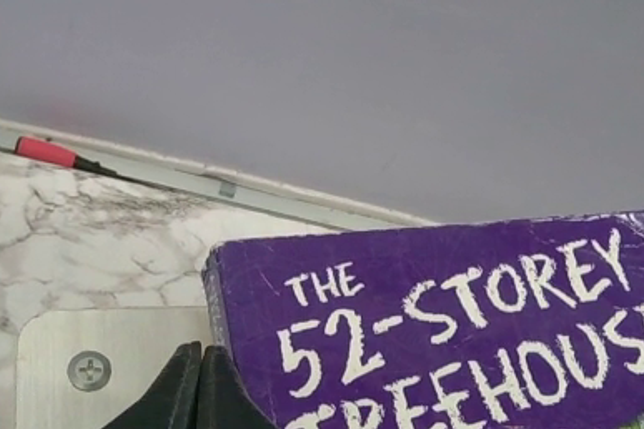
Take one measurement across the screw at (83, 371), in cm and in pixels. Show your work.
True size ≈ 1.2 cm
Opposite edges: (67, 371), (110, 371)
Size in the image = 110 − 67 = 43 px
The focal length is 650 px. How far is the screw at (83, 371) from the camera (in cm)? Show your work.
Depth = focal length × true size / size in the image = 650 × 1.2 / 43 = 18.1 cm
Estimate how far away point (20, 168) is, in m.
0.61
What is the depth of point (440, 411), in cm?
15.2
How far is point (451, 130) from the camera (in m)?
0.58
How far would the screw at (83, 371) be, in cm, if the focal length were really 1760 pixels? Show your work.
Depth = focal length × true size / size in the image = 1760 × 1.2 / 43 = 49.1 cm
